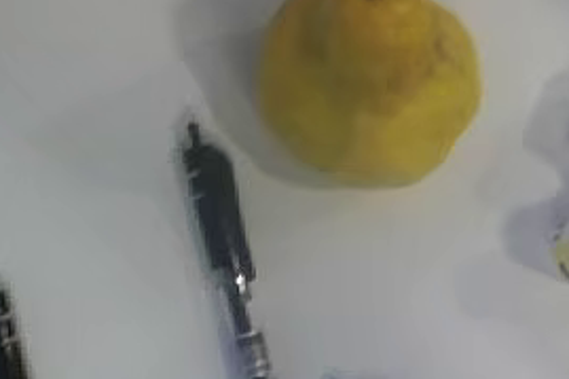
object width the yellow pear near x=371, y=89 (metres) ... 0.073
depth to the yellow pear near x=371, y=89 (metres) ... 0.312
